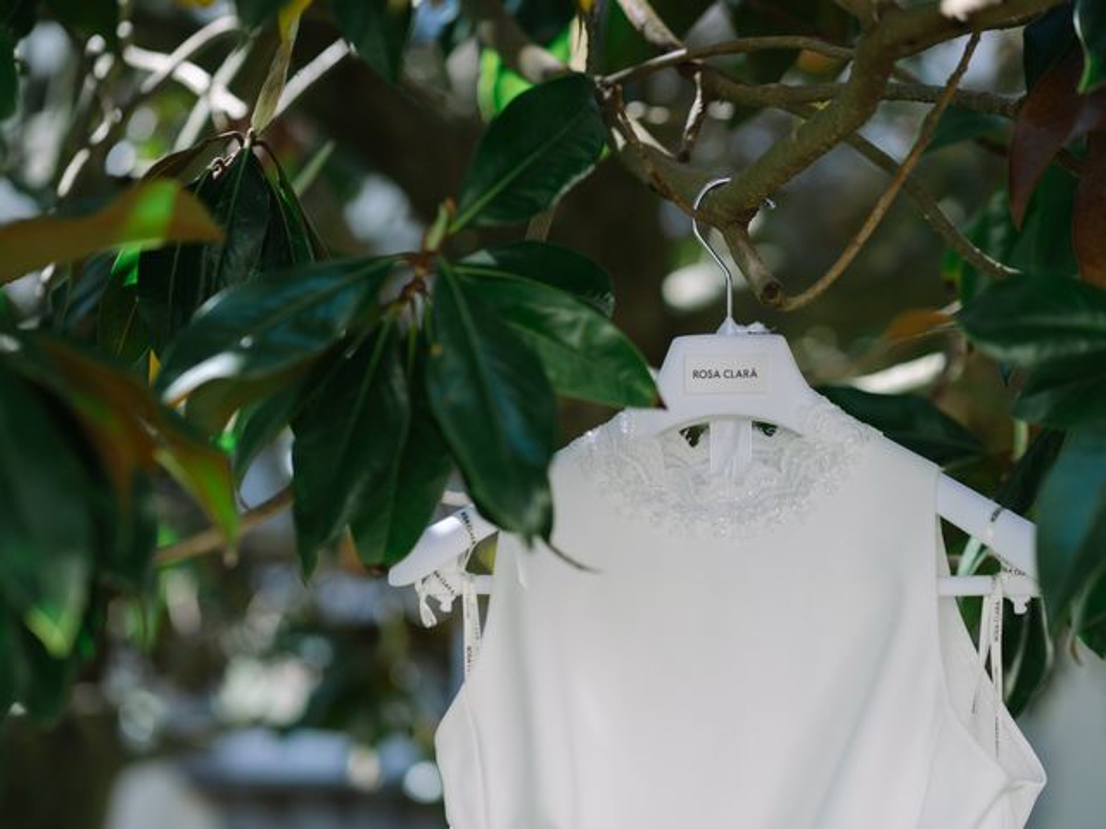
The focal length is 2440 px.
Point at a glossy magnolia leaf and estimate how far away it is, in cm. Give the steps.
Location: (493, 410)
Edges: (441, 261), (534, 534)
Span in pixels = sqrt((534 - 441)^2 + (534 - 261)^2) = 288 px
Real span ≈ 15.8 cm
Distance from the camera = focal length * real span / span in pixels = 2440 * 15.8 / 288 = 133.9 cm
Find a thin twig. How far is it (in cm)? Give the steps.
Location: (889, 192)
Edges: (795, 310), (978, 37)
Span in pixels = sqrt((978 - 795)^2 + (310 - 37)^2) = 329 px
Real span ≈ 21.2 cm
Distance from the camera = focal length * real span / span in pixels = 2440 * 21.2 / 329 = 157.2 cm
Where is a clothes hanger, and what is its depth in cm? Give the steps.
Location: (730, 411)
Edges: (434, 525), (1030, 525)
Span in pixels = 1030 - 434 = 596 px
Real span ≈ 40.6 cm
Distance from the camera = focal length * real span / span in pixels = 2440 * 40.6 / 596 = 166.2 cm
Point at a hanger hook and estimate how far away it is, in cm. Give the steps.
Location: (707, 244)
Edges: (704, 185), (730, 320)
Span in pixels = sqrt((730 - 704)^2 + (320 - 185)^2) = 137 px
Real span ≈ 9.3 cm
Distance from the camera = focal length * real span / span in pixels = 2440 * 9.3 / 137 = 165.6 cm
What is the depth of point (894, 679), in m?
1.632
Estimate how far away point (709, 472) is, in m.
1.732
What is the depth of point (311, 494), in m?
1.410
